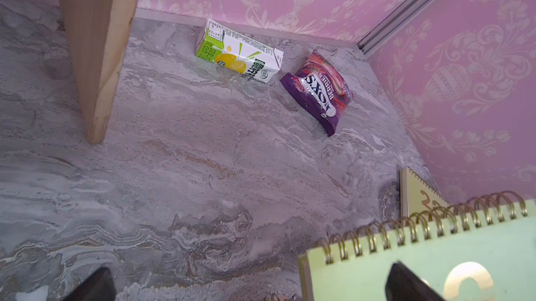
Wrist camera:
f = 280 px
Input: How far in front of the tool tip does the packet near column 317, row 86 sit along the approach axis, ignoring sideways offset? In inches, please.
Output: 16.3 in
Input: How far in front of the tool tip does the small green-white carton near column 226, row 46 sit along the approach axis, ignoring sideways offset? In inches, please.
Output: 14.3 in
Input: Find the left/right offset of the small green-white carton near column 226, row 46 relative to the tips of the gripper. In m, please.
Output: 0.039 m left
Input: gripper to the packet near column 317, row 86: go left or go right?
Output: right
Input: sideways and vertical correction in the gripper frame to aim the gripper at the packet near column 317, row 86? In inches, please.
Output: 4.7 in right and 3.4 in down
